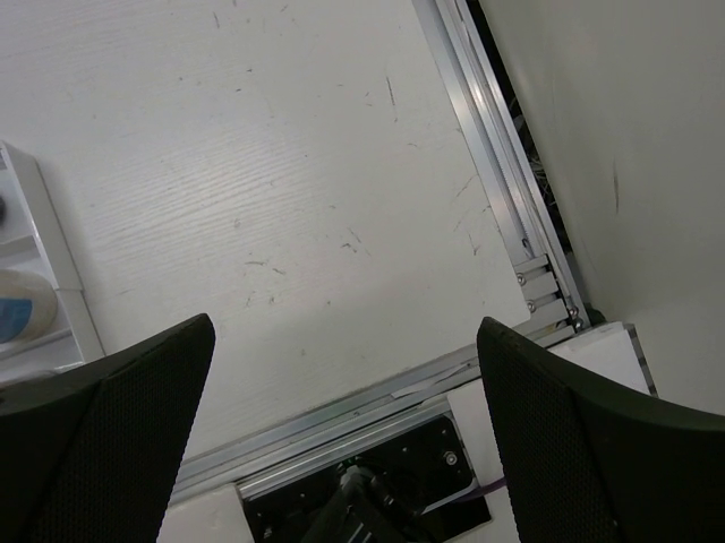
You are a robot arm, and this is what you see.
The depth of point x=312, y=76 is 41.6 cm.
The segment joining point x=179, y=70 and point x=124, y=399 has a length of 38.9 cm.
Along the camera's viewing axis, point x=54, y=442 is 7.4 cm out.
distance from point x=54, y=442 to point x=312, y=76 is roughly 40.5 cm
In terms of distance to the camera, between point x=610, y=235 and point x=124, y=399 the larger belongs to point x=610, y=235.
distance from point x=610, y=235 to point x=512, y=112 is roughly 15.8 cm
